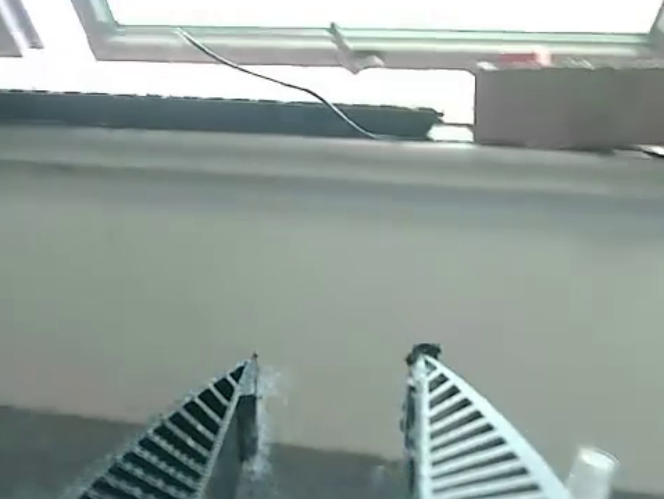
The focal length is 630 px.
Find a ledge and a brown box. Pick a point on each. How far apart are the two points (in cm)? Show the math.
Ledge: pixel (114, 138), depth ≈ 48.7 cm
Brown box: pixel (595, 103), depth ≈ 41.3 cm
Offset across the image ≈ 33.6 cm
Depth offset = 48.7 − 41.3 = 7.4 cm
Straight-line distance = √(offset across the image² + depth offset²) = √(33.6² + 7.4²) = 34.4 cm
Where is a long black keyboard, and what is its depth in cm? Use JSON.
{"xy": [143, 106], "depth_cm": 47.4}
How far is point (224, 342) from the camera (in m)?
0.546
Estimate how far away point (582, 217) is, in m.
0.465
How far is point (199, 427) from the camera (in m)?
0.110
